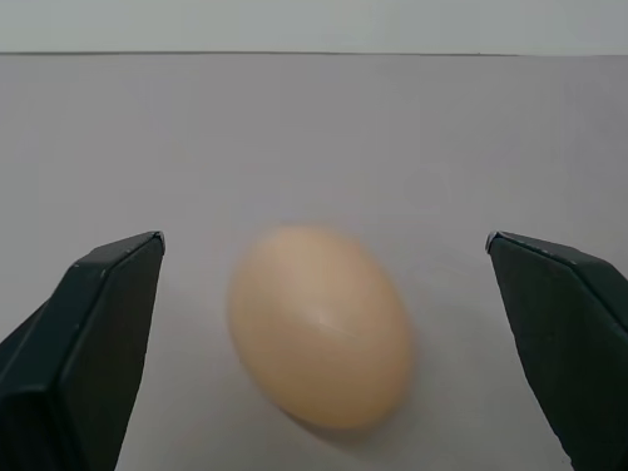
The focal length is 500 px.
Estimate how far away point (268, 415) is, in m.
0.12
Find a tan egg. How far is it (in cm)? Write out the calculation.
Location: (320, 326)
Edge pixels: (247, 254), (397, 403)
Apparent size = sqrt((397 - 247)**2 + (403 - 254)**2) = 211 px
True size ~ 5.1 cm
Depth = focal length * true size / apparent size = 500 * 5.1 / 211 = 12.1 cm
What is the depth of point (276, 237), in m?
0.12
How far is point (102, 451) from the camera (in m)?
0.07
